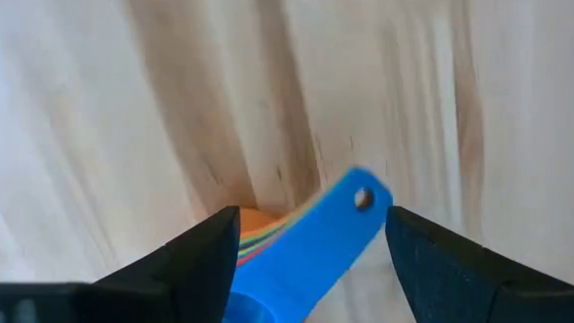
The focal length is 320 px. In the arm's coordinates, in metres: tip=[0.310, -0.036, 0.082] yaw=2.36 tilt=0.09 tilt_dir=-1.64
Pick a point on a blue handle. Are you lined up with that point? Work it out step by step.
Blue handle: pixel (350, 208)
Where the gripper would land: (313, 154)
Gap right in the image ≈ 0.016 m
Gap up in the image ≈ -0.009 m
Image right, in the arm's axes = (cos(yaw), sin(yaw)) = (cos(2.36), sin(2.36)) = (-0.710, 0.704)
Image up, in the arm's axes = (-sin(yaw), cos(yaw)) = (-0.704, -0.710)
Move = gap right × image right + gap up × image up = 0.016 × (-0.710, 0.704) + (-0.009) × (-0.704, -0.710) = (-0.005, 0.018) m
Target = tip + move = (0.310, -0.036) + (-0.005, 0.018) = (0.305, -0.018) m
Length of the move = √((-0.005)² + 0.018²) = 0.019 m
Lined up (within 0.02 m)? 0.019 < 0.02, so yes
